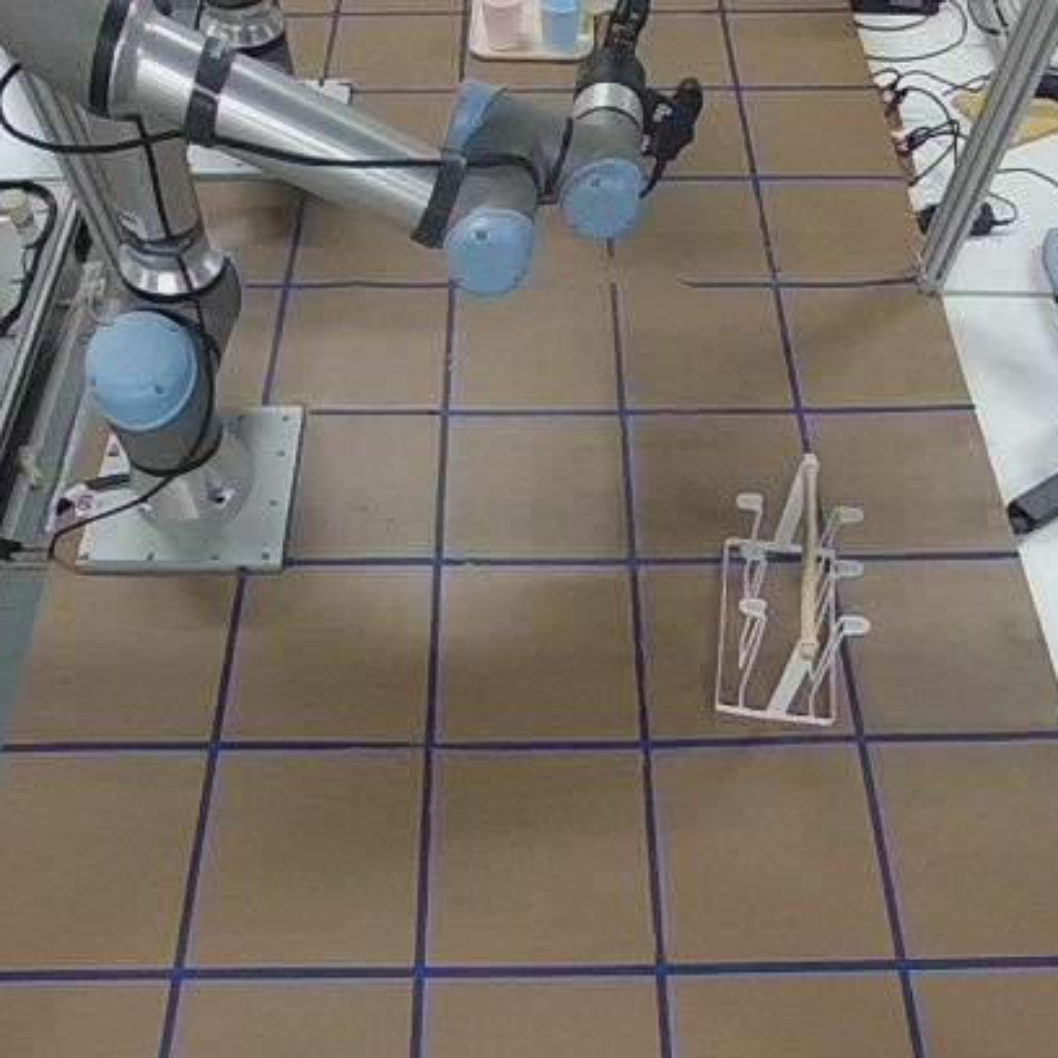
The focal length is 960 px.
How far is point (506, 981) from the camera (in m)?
0.937
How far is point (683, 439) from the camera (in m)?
1.271
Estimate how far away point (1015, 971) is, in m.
0.937
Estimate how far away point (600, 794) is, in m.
1.034
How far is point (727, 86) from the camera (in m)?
1.656
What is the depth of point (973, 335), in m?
1.466
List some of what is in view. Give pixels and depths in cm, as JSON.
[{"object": "aluminium frame post", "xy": [1033, 55], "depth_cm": 110.1}, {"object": "white wire cup rack", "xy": [776, 592], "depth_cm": 115.2}]
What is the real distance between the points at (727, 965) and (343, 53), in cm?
163.6
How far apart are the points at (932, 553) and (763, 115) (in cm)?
89.2
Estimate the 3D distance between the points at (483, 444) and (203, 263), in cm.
40.0
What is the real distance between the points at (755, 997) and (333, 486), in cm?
77.9
